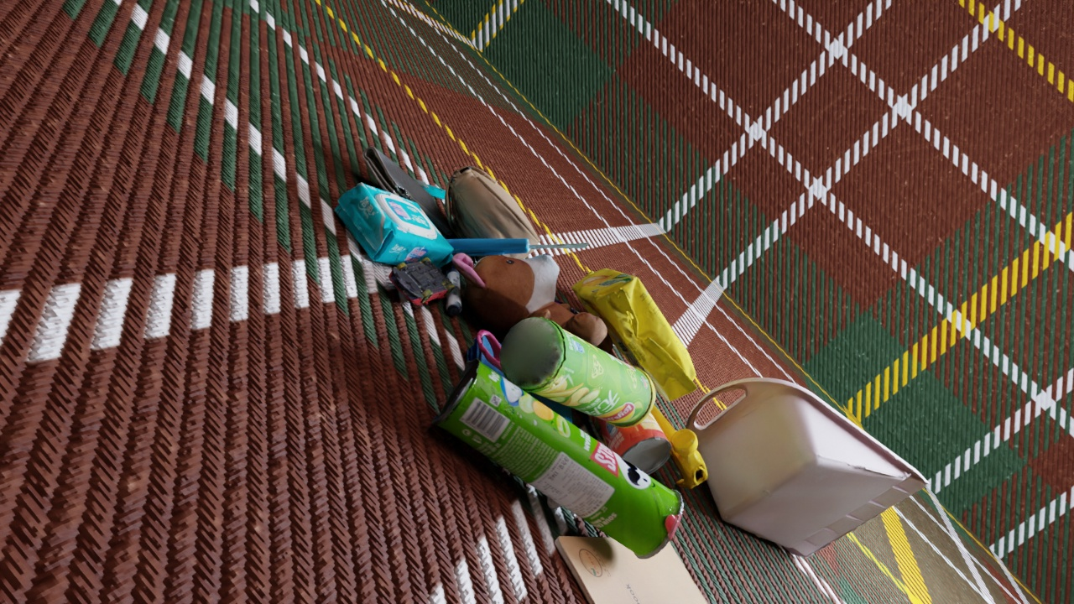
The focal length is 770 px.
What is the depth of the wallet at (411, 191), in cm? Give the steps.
Edge pixels: (365, 156), (449, 223)
Actual size across the view ≈ 14.2 cm
Size in the image = √((449 − 365)² + (223 − 156)²) = 107 px
Distance = focal length × actual size / size in the image = 770 × 14.2 / 107 = 102.2 cm
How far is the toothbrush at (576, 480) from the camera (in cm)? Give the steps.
Edge pixels: (553, 465), (606, 502)
Actual size across the view ≈ 6.7 cm
Size in the image = √((606 − 553)² + (502 − 465)²) = 65 px
Distance = focal length × actual size / size in the image = 770 × 6.7 / 65 = 79.4 cm
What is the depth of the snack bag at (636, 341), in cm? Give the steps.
Edge pixels: (592, 272), (691, 392)
Actual size across the view ≈ 20.0 cm
Size in the image = √((691 − 592)² + (392 − 272)²) = 156 px
Distance = focal length × actual size / size in the image = 770 × 20.0 / 156 = 98.7 cm
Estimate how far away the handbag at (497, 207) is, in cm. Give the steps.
Edge pixels: (448, 219), (529, 219)
Actual size across the view ≈ 11.1 cm
Size in the image = 529 − 448 = 81 px
Distance = focal length × actual size / size in the image = 770 × 11.1 / 81 = 105.5 cm
